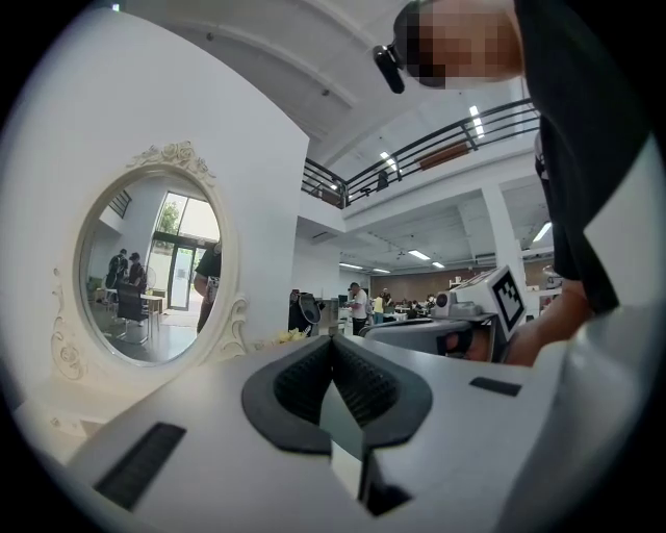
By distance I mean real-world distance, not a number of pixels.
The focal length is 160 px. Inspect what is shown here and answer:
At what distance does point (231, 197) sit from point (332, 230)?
103.96 inches

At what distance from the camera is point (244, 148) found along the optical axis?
0.47 m

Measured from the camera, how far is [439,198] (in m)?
1.73

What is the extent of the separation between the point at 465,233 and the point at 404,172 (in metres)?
1.91

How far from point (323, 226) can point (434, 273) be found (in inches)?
147.79

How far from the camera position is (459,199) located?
1.61m

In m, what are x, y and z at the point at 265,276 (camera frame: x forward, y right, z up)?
(0.511, -0.225, -0.040)

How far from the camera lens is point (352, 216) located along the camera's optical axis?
295.6 cm

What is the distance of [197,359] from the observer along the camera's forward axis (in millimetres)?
308

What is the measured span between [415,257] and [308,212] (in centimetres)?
324.5

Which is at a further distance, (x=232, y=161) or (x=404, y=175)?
(x=404, y=175)

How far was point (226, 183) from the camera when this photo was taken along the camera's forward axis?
42.0 cm

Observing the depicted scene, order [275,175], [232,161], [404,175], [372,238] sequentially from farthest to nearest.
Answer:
1. [372,238]
2. [404,175]
3. [275,175]
4. [232,161]

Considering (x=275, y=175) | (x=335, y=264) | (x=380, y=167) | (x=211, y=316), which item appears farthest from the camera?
(x=335, y=264)

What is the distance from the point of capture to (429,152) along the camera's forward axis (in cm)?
206.4

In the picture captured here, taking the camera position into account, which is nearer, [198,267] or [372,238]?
[198,267]

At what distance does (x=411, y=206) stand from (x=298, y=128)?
6.264 ft

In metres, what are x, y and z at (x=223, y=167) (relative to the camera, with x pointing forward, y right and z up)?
(0.416, -0.366, 0.329)

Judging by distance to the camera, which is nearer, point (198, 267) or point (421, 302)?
point (198, 267)

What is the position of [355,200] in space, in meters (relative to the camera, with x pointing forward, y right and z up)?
(3.153, 0.494, 1.359)

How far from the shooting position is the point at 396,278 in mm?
4906

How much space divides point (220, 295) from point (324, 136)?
4.84 metres

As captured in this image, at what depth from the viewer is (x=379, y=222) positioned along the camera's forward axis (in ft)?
8.42
